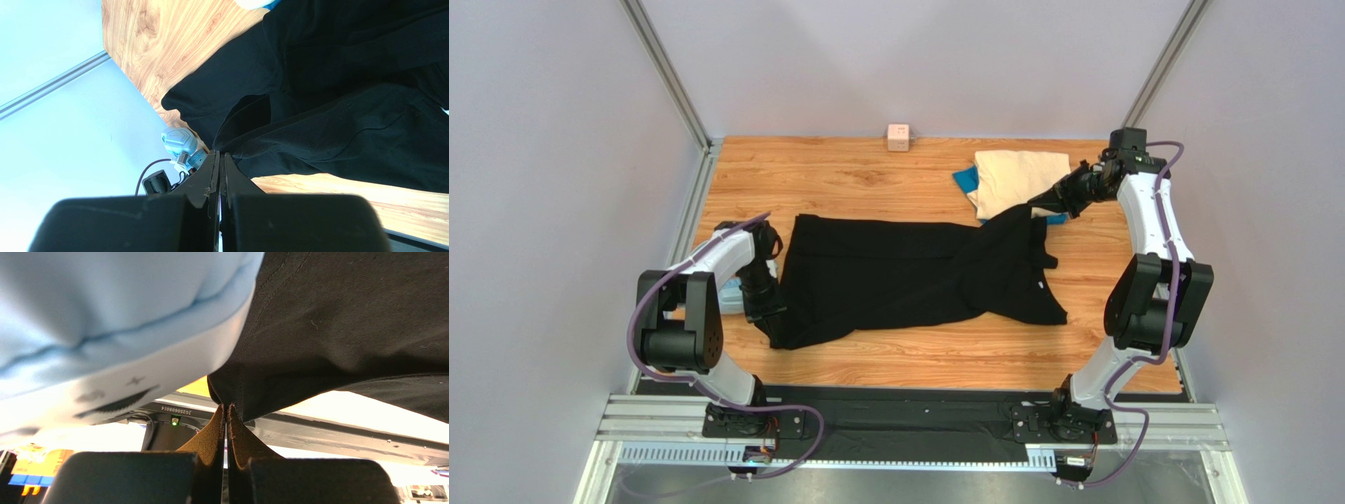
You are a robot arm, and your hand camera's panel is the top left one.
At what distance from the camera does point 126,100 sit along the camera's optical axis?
3.105 feet

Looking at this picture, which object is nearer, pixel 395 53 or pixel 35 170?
pixel 395 53

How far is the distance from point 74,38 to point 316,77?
73.2cm

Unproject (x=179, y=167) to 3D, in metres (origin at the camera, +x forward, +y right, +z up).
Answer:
(0.725, -0.135, -0.136)

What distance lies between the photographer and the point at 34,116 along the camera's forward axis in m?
0.81

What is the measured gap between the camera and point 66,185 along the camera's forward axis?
82.9cm

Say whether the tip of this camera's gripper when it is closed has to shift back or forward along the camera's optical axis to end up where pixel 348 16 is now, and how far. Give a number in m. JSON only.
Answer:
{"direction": "forward", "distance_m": 0.049}

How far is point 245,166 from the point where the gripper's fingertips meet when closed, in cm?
40.1

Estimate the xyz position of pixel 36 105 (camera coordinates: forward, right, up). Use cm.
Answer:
(81.2, -67.1, 7.1)

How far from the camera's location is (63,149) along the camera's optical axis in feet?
2.74

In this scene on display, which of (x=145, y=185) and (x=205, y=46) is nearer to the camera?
(x=205, y=46)

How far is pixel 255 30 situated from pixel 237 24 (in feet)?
0.11

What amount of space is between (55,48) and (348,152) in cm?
80.6

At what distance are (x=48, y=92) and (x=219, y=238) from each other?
1002 millimetres

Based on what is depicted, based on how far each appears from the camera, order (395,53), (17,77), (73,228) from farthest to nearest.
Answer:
1. (17,77)
2. (395,53)
3. (73,228)

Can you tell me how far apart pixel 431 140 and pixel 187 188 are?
0.27m

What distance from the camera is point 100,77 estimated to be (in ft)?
2.99

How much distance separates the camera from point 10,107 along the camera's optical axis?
76.9cm

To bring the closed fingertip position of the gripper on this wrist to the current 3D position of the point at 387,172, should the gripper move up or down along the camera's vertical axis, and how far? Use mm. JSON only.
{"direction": "down", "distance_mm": 43}

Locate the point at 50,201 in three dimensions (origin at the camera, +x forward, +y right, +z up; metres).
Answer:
(0.804, -0.614, -0.274)

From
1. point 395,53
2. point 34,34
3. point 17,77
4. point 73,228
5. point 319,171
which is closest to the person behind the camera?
point 73,228

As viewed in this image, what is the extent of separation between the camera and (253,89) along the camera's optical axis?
376mm

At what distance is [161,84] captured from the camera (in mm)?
671

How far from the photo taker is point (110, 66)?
929mm

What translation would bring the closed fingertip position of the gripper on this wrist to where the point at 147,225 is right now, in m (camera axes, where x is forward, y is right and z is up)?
(-0.119, -0.010, 0.003)

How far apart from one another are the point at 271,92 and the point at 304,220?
0.33 metres
